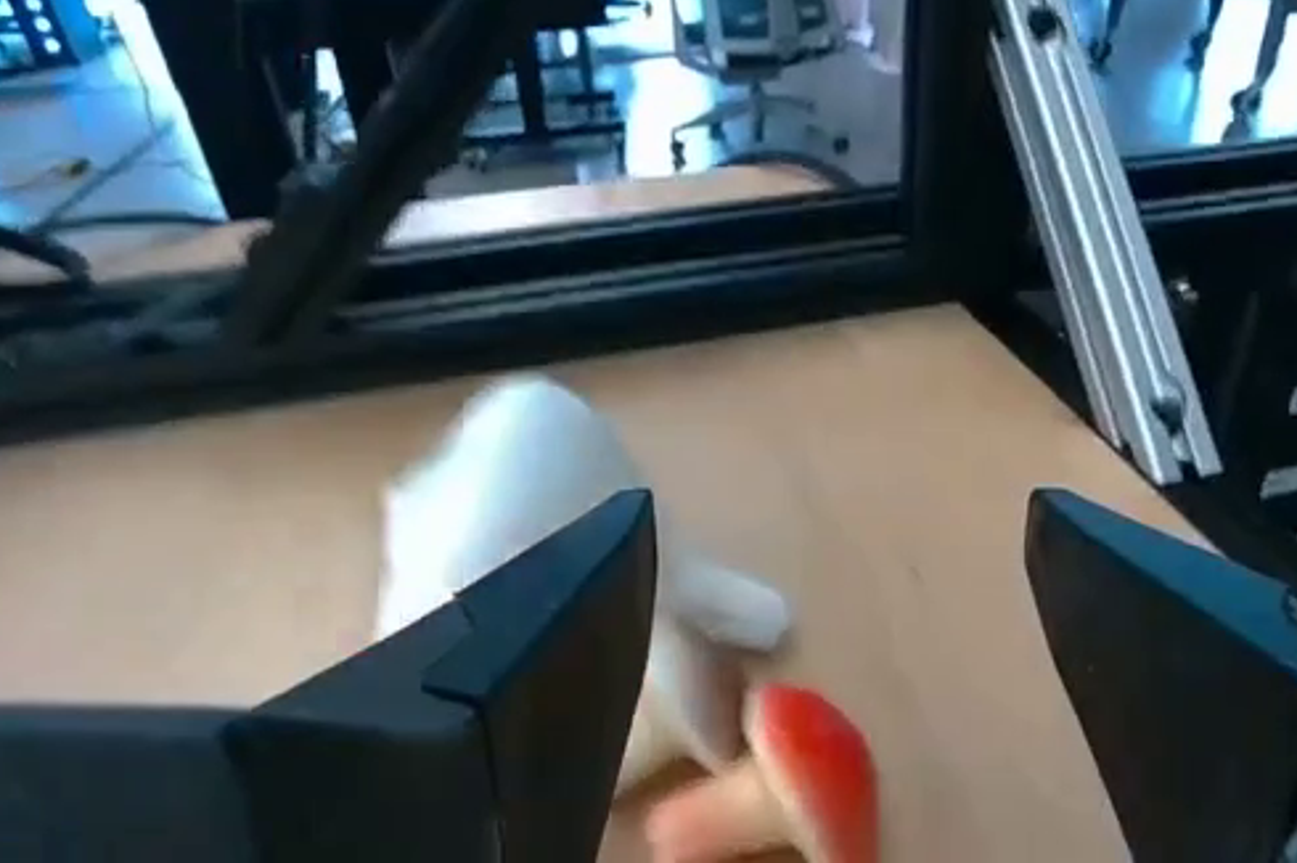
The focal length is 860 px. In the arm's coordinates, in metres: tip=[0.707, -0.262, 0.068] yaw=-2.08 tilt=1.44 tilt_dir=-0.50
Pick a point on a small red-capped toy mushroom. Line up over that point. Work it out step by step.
Small red-capped toy mushroom: at (792, 798)
Going straight down, the gripper lands at: (847, 766)
Gap right in the picture: about -0.009 m
Gap up in the picture: about -0.005 m
Picture right, in the arm's axes = (cos(yaw), sin(yaw)) = (cos(-2.08), sin(-2.08)) = (-0.487, -0.873)
Picture up, in the arm's axes = (-sin(yaw), cos(yaw)) = (0.873, -0.487)
Move = gap right * picture right + gap up * picture up = -0.009 * (-0.487, -0.873) + (-0.005) * (0.873, -0.487) = (0.000, 0.010) m
Goal = tip + move = (0.707, -0.262) + (0.000, 0.010) = (0.707, -0.252) m
Length of the move = sqrt(0.000^2 + 0.010^2) = 0.010 m
Lined up before moving (within 0.02 m)? 0.010 < 0.02, so yes
